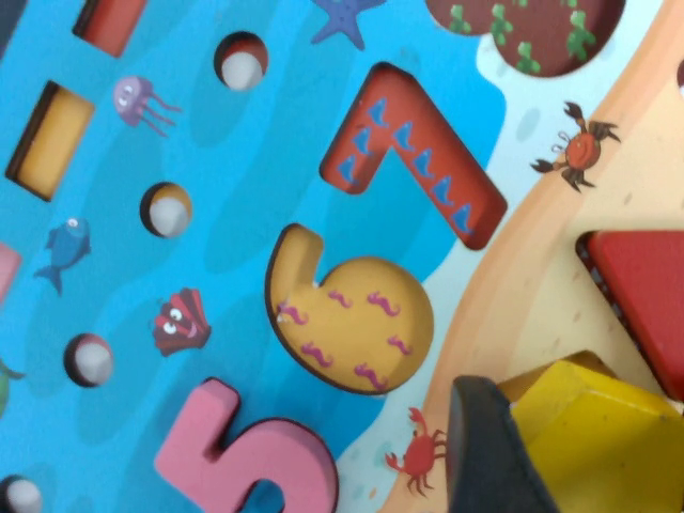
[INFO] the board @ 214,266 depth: 13.5 cm
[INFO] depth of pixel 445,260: 12.6 cm
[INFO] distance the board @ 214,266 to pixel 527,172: 6.5 cm
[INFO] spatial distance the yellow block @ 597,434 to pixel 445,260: 4.1 cm
